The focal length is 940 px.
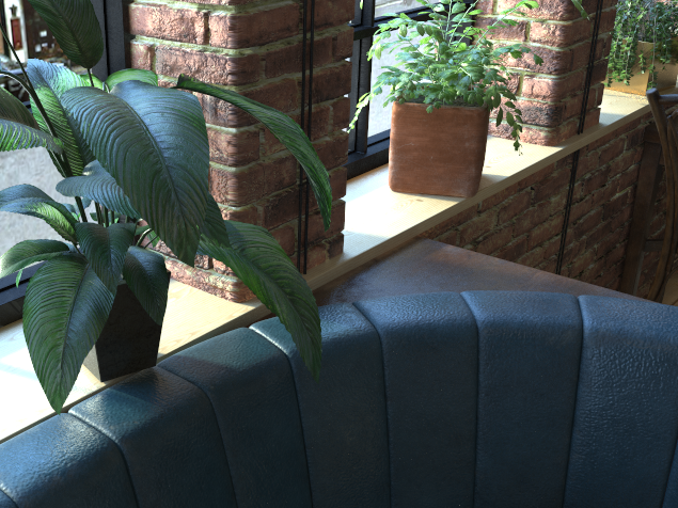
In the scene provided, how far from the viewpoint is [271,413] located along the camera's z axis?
145 centimetres

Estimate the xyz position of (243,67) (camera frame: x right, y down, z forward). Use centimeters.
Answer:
(-15, -29, 148)

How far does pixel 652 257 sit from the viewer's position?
11.7ft

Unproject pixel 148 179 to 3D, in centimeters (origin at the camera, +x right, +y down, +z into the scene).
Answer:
(-21, -8, 101)

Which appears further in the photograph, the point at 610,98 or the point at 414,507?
the point at 610,98

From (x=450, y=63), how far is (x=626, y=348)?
2.79ft

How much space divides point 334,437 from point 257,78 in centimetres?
59

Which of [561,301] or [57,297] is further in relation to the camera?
[561,301]

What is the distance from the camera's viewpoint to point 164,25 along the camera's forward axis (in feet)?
5.03

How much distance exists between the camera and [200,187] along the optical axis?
104 centimetres

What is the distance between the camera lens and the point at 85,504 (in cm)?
118

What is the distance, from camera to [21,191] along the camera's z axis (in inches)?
48.2

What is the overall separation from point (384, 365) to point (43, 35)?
0.78 metres

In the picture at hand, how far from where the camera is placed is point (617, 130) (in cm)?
292

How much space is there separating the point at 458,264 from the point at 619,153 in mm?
1271

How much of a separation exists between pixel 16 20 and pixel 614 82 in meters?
2.17

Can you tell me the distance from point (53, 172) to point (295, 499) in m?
0.69

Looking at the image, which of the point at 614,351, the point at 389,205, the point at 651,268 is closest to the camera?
the point at 614,351

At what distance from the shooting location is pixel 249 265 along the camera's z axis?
124cm

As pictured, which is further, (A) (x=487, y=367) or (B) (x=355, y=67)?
(B) (x=355, y=67)

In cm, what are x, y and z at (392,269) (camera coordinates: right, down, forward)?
(10, 3, 188)

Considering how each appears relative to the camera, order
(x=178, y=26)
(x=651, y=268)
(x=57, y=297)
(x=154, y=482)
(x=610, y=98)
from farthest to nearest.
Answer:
(x=651, y=268)
(x=610, y=98)
(x=178, y=26)
(x=154, y=482)
(x=57, y=297)

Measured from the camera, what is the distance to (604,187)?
2.97 metres
